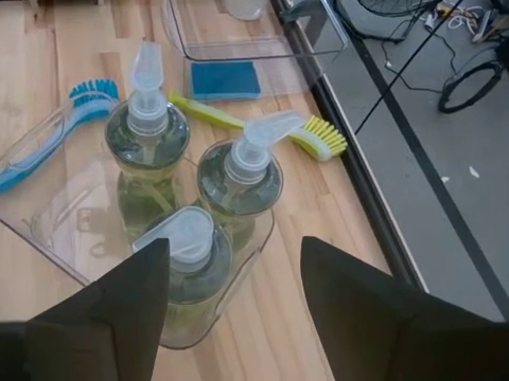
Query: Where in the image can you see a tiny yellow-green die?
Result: I can't spot any tiny yellow-green die.
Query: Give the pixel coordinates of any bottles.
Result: 187,259
